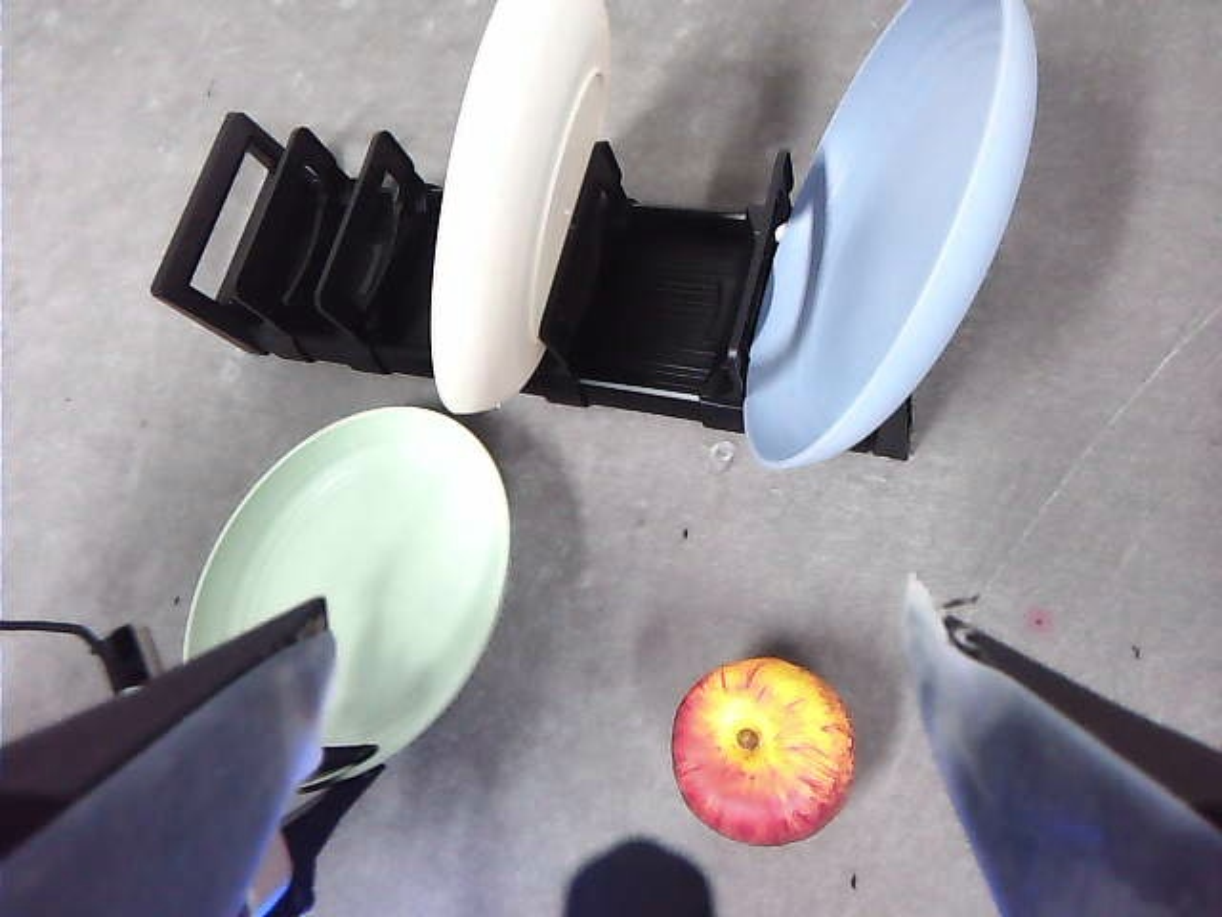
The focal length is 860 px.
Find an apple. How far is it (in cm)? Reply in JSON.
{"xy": [760, 740], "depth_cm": 32.7}
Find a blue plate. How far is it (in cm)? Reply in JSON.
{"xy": [905, 201], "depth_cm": 34.8}
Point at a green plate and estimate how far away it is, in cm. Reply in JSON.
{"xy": [379, 516], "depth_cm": 47.1}
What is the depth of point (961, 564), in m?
0.381
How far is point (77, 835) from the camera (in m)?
0.076
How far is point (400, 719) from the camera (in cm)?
42.2
